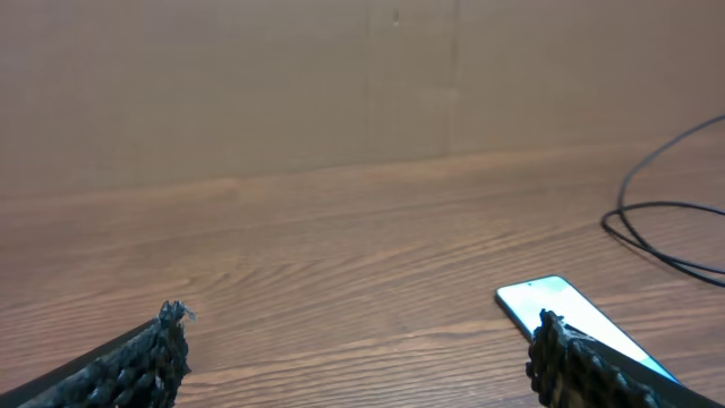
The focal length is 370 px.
The phone located at (x=547, y=292) is positioned to the gripper's right.
Projected onto the approach axis, the distance from the fingertips to the phone located at (x=547, y=292) comes to 0.203 m.
